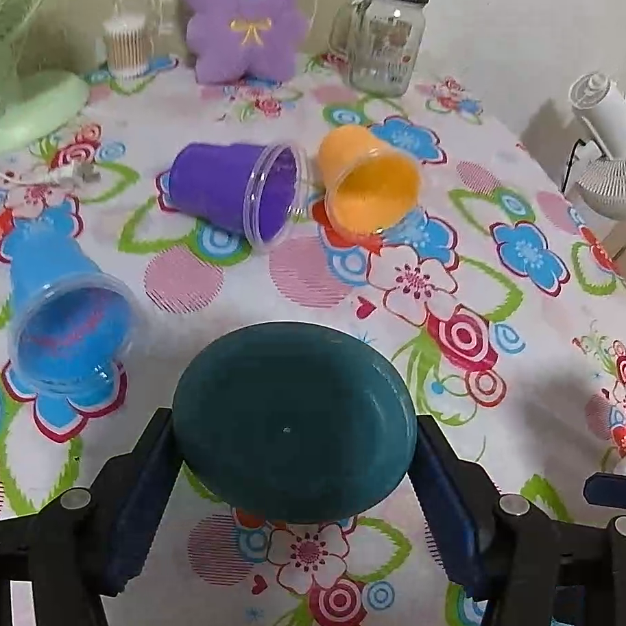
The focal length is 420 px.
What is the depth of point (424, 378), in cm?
24.9
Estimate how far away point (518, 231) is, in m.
0.341
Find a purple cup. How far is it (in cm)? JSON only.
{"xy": [240, 190], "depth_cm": 24.5}
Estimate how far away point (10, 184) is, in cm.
31.5
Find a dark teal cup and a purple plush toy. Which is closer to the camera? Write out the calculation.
Dark teal cup: pixel (293, 419), depth ≈ 9.7 cm
Purple plush toy: pixel (243, 1), depth ≈ 35.9 cm
Comparison: 9.7 < 35.9
Answer: dark teal cup
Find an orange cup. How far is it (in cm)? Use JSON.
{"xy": [367, 179], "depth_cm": 32.5}
